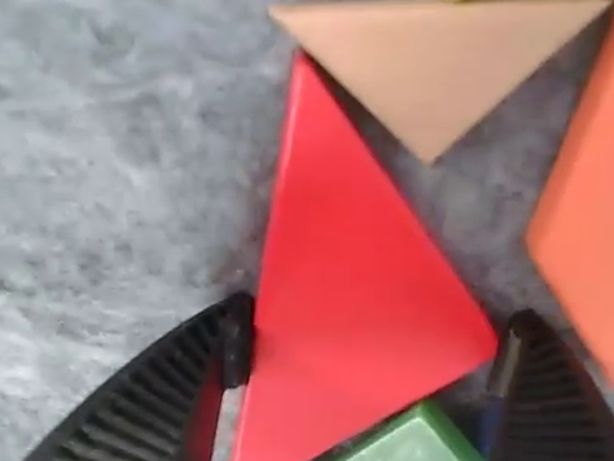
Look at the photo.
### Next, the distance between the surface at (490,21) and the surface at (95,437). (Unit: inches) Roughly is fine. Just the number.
3

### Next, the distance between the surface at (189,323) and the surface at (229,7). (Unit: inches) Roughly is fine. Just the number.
2

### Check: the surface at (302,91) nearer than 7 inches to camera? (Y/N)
Y

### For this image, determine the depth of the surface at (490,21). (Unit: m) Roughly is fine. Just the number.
0.08

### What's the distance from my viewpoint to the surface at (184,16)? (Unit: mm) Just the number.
91

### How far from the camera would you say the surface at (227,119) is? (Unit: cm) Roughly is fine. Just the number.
10

